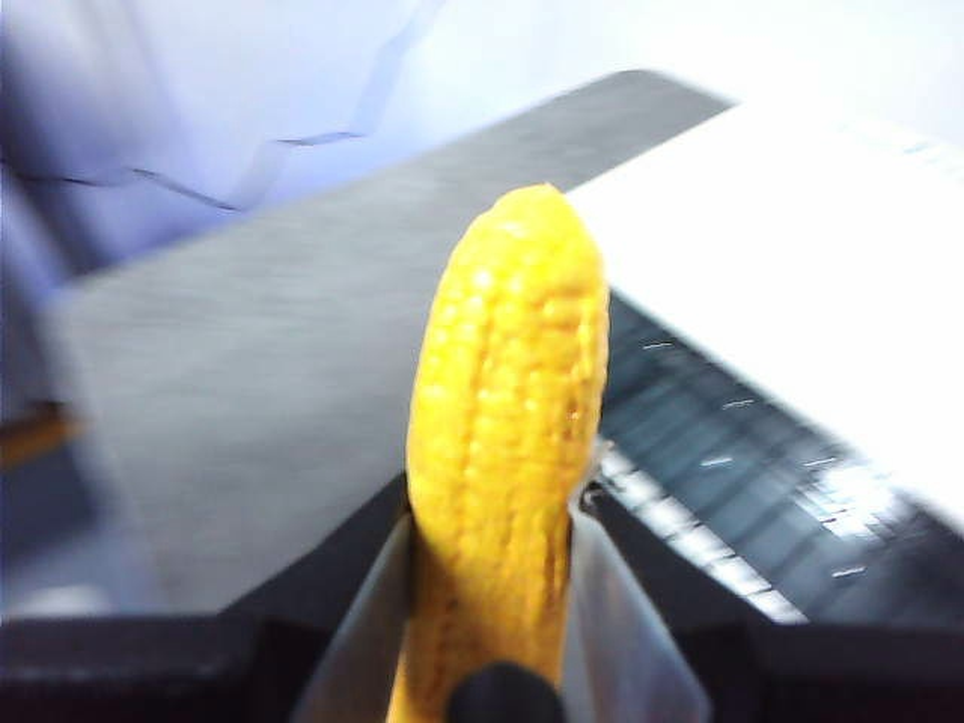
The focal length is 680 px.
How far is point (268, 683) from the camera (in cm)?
6.2
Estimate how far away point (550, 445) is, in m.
0.108
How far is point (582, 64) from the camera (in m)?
1.005
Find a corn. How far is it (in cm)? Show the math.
Position in the image: (509, 377)
Endpoints: (407, 445), (582, 470)
Size in pixels = √((582 - 407)² + (470 - 445)²) = 177 px
Physical size ≈ 3.0 cm
Distance from the camera = focal length · physical size / size in pixels = 680 · 3.0 / 177 = 11.5 cm
